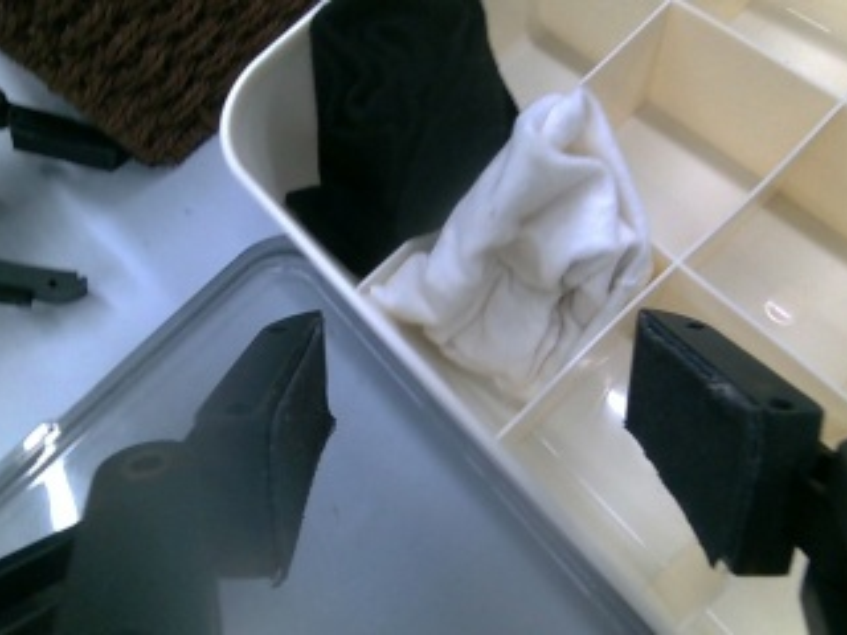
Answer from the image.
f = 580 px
How many inches is the white cloth sock from the camera along each axis? The axes are x forward, y right, z up; give signed x, y, z.
Answer: [6.0, 1.1, 0.5]
